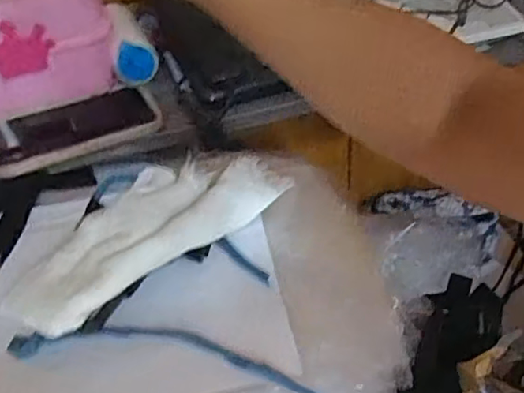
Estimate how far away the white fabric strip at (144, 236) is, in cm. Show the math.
Edge pixels: (1, 316), (259, 158)
True size ~ 24.1 cm
Size in pixels = sqrt((259 - 1)**2 + (316 - 158)**2) = 303 px
Focal length ~ 590 px
Depth = focal length * true size / size in pixels = 590 * 24.1 / 303 = 46.9 cm
